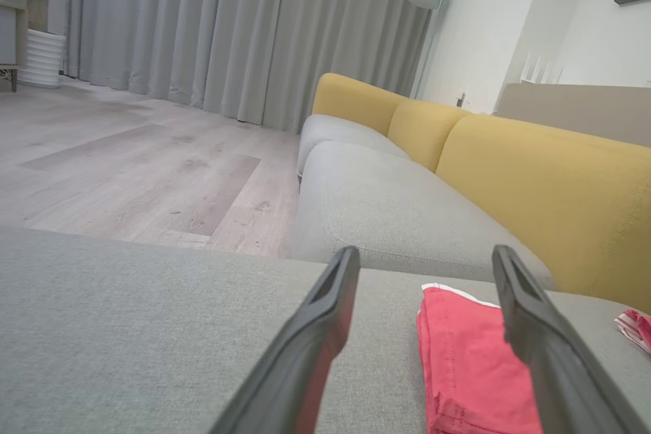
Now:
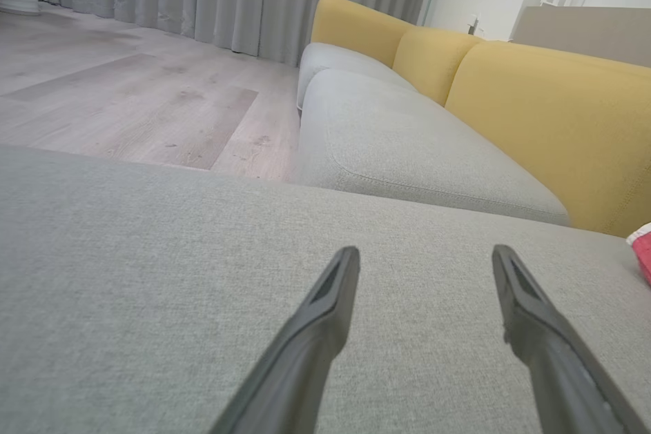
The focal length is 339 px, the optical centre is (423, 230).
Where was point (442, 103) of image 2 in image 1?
[433, 169]
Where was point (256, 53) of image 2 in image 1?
[260, 122]
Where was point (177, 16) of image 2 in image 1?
[187, 89]
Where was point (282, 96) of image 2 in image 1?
[283, 163]
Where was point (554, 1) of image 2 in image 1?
[532, 78]
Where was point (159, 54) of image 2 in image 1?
[168, 125]
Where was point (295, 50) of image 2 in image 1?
[296, 119]
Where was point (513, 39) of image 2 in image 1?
[497, 111]
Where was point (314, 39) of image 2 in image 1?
[315, 111]
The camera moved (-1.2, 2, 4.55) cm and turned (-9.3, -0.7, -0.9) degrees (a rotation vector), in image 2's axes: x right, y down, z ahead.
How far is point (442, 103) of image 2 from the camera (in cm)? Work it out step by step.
Same point in image 1: (433, 169)
Lens distortion: small
Corrected for the turn = (433, 169) rotated by (9.3, 0.7, 0.9) degrees = (439, 110)
Disparity in y = 110 - 103 = 7 px, too small to triangulate
Depth ≈ 166.0 cm
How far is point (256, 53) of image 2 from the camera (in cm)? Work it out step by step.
Same point in image 1: (260, 122)
Lens distortion: small
Corrected for the turn = (260, 122) rotated by (9.3, 0.7, 0.9) degrees = (256, 56)
Disparity in y = 56 - 53 = 3 px, too small to triangulate
Depth ≈ 301.1 cm
